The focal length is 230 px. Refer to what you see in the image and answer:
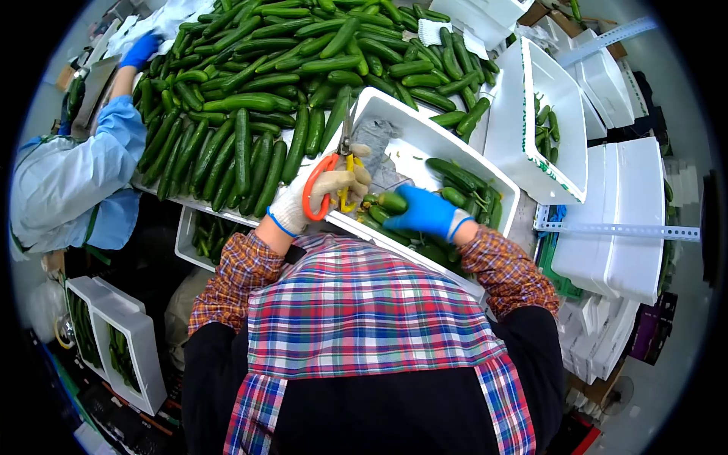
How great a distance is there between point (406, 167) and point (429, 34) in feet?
1.380

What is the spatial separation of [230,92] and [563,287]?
46.96 inches

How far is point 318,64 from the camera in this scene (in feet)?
1.294

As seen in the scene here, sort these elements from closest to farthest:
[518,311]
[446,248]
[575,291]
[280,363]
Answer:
[280,363] < [518,311] < [446,248] < [575,291]

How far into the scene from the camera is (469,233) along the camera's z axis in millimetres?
345

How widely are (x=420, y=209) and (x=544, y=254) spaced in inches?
20.81

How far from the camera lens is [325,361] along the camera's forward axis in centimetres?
17.2

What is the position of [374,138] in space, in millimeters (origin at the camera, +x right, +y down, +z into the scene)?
(21, -182, 440)

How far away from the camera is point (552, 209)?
577 mm

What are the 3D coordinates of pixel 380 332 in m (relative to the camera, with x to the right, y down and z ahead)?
(0.015, 0.096, 0.200)

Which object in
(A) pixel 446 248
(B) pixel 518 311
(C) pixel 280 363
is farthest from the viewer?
(A) pixel 446 248

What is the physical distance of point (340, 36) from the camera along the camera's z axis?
0.384m

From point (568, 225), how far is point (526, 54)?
517mm

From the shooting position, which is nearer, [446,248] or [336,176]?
[336,176]

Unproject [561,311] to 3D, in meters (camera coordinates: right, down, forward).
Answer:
(1.179, 0.492, 0.943)

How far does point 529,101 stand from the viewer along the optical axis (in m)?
0.389

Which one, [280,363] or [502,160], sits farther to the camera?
[502,160]

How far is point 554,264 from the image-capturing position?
55.7 cm

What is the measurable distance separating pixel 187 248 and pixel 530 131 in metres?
1.327

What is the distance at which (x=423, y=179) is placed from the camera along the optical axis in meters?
0.528

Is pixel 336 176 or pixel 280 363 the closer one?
pixel 280 363

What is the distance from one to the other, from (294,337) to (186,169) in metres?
0.488

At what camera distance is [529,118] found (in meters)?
0.390
